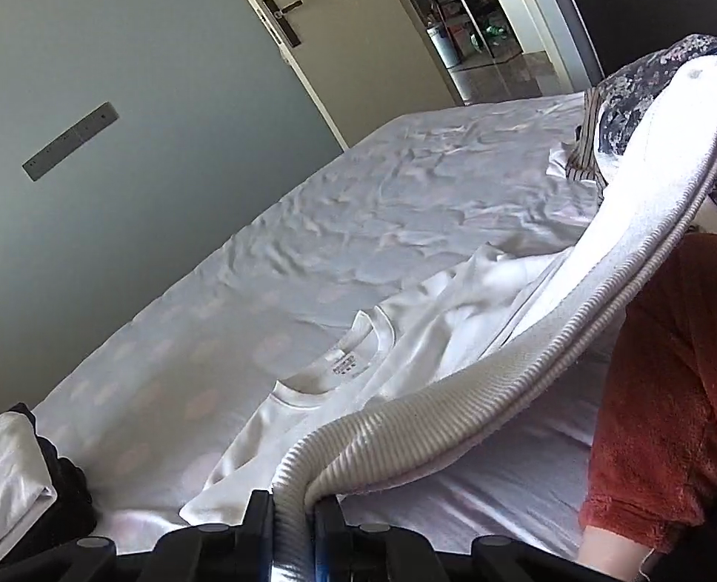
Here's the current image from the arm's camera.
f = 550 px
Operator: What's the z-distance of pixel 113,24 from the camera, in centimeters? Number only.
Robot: 190.9
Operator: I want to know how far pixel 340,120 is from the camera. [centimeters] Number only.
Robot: 239.8
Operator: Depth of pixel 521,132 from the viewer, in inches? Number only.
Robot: 45.5
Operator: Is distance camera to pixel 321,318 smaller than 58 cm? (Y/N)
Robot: N.
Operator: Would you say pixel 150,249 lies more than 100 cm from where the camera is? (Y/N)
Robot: Y.
